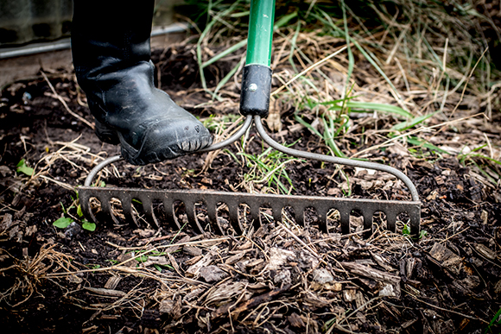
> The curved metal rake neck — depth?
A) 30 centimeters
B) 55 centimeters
B)
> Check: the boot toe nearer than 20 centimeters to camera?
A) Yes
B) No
B)
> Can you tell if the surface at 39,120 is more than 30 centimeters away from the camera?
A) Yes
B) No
A)
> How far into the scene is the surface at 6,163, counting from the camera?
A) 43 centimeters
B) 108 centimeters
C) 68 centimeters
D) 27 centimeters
C)
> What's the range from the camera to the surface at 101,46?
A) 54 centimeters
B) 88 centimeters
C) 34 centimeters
A)
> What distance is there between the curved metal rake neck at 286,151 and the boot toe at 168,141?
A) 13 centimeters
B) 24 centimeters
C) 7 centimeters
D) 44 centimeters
A)
